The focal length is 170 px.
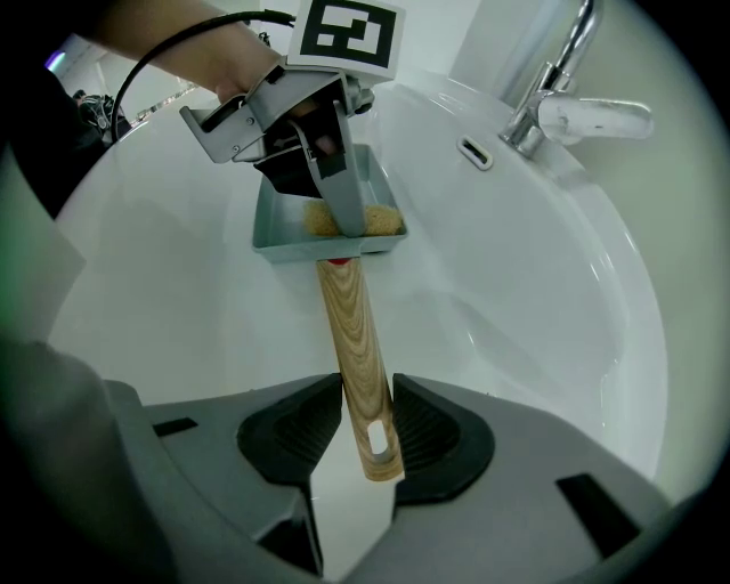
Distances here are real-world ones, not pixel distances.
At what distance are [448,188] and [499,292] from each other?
0.13 meters

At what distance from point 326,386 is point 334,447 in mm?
85

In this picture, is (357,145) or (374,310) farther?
(357,145)

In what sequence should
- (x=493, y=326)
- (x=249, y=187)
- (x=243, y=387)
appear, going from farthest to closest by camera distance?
(x=249, y=187) → (x=493, y=326) → (x=243, y=387)

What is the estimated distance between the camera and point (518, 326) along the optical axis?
0.419 ft

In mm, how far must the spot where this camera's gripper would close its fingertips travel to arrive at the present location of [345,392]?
19

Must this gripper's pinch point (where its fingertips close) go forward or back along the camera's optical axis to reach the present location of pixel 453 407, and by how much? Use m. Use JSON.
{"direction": "back", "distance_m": 0.049}

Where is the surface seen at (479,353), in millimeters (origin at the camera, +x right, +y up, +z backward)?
(124, -70, -163)

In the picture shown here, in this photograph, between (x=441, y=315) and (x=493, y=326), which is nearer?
(x=493, y=326)

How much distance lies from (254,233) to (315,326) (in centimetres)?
10.9

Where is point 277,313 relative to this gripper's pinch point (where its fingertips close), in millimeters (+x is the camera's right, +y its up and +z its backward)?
(-78, 30, -47)

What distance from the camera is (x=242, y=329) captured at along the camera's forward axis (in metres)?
0.14

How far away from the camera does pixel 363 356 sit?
0.377 ft

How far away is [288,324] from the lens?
151 millimetres

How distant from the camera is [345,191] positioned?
0.388 feet

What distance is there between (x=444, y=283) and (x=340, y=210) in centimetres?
14.3

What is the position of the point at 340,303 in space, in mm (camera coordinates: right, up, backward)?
(-19, -11, -124)

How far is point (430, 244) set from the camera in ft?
0.69

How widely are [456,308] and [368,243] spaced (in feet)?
0.40

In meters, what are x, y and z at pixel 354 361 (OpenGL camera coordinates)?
(-0.008, -0.049, -0.113)

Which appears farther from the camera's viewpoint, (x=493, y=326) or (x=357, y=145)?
(x=357, y=145)

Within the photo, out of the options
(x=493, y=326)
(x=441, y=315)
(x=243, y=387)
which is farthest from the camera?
(x=441, y=315)

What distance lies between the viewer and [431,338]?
0.17m

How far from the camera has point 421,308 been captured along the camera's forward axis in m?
0.18

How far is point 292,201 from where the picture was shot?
0.21 meters

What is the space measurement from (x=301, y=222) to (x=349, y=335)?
15.5cm

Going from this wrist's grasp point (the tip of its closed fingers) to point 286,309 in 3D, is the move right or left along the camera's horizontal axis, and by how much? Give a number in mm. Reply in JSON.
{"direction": "left", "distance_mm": 69}
